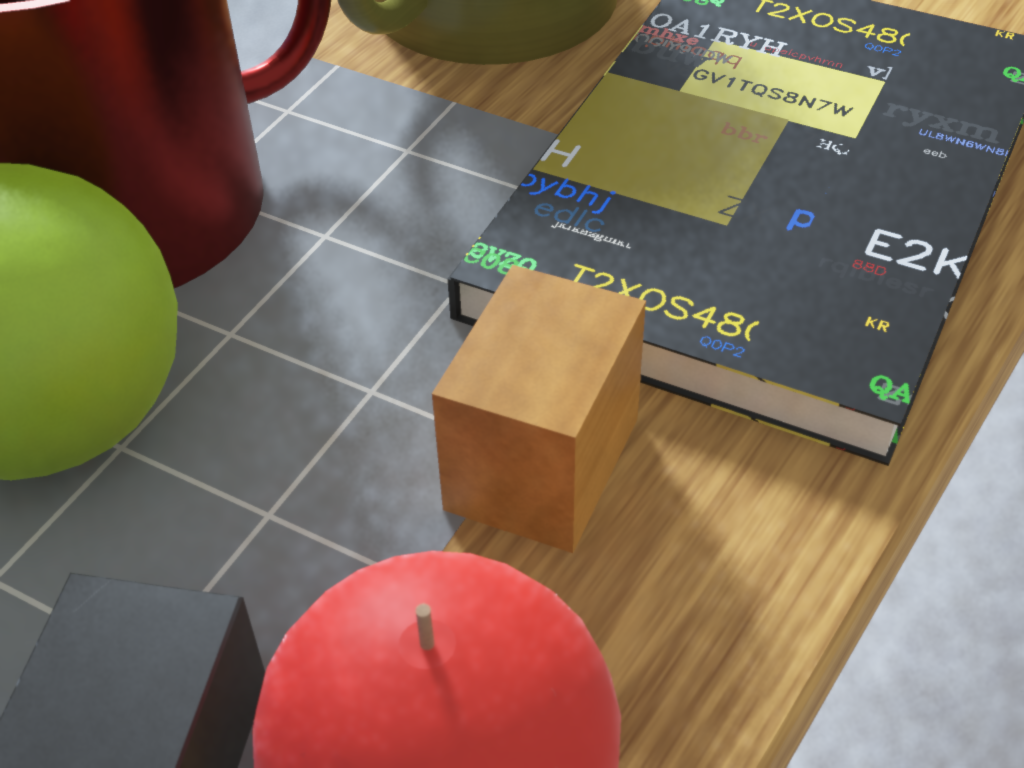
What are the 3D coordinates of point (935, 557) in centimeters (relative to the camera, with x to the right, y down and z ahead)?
(36.2, 14.8, 115.3)

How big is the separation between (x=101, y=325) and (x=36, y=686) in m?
0.08

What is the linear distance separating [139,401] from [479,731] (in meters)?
0.14

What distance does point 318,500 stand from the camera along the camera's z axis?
32.7 centimetres

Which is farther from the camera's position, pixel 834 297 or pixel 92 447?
pixel 834 297

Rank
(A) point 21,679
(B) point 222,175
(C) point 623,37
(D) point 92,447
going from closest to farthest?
(A) point 21,679, (D) point 92,447, (B) point 222,175, (C) point 623,37

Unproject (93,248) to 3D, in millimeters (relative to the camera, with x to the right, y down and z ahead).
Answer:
(-93, -30, 300)

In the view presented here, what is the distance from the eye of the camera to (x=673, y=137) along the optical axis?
396 millimetres

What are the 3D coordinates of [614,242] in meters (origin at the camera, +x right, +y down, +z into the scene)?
(0.028, -0.038, 0.365)

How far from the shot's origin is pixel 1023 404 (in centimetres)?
126.9

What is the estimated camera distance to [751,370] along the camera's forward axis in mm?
332

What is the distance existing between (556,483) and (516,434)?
0.051 ft

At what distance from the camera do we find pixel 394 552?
1.037 ft

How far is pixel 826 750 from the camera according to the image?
1.03 m

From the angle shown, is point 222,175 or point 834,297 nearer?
point 834,297

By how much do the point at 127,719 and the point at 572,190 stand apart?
196mm

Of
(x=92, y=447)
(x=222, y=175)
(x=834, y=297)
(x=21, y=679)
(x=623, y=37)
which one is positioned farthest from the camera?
(x=623, y=37)

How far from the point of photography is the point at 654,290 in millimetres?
352

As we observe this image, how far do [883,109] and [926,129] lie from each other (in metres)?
0.01

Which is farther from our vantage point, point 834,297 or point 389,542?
point 834,297

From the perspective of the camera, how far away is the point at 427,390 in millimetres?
351

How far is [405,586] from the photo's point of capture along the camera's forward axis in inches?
9.35

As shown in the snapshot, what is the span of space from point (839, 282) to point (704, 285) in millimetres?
35
